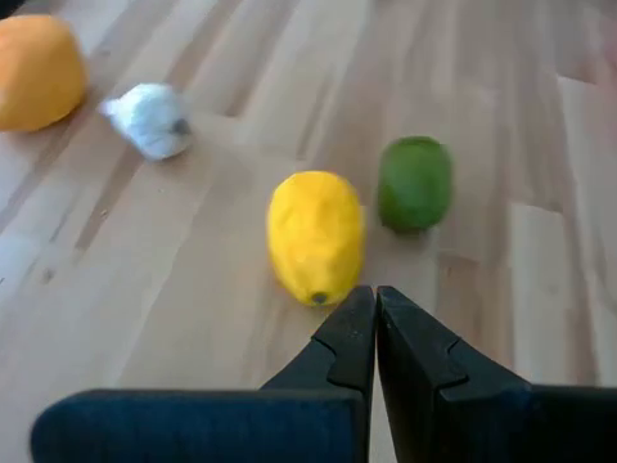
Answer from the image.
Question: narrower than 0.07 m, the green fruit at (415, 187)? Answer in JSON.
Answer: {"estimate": true}

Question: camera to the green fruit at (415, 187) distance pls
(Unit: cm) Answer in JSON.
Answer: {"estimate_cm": 21.2}

